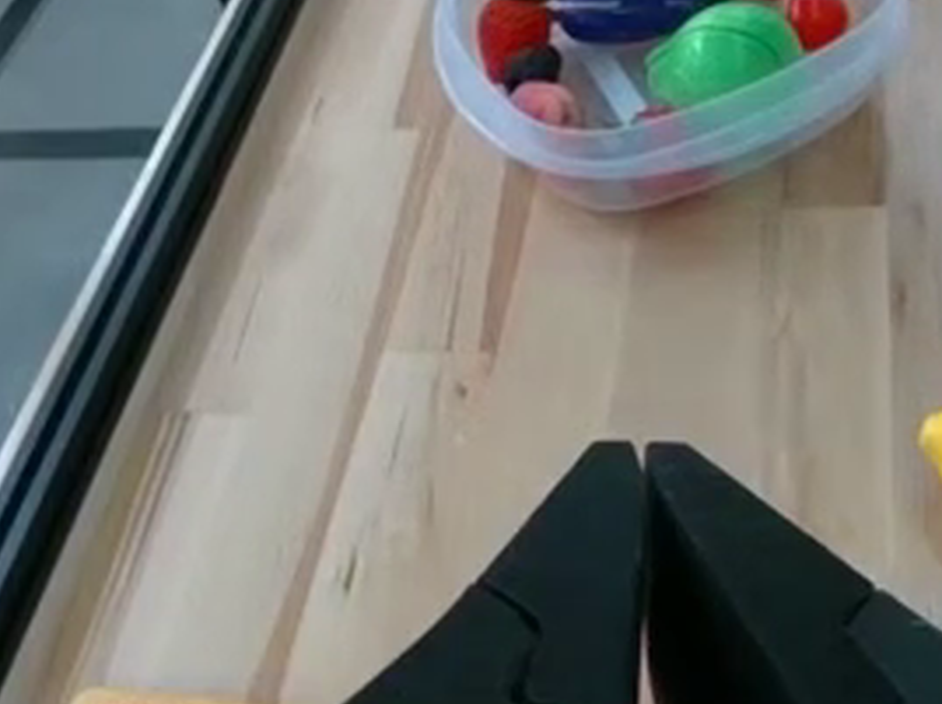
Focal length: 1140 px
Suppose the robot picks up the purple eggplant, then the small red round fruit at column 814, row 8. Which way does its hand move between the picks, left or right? right
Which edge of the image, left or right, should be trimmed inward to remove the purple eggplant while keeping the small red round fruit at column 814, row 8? left
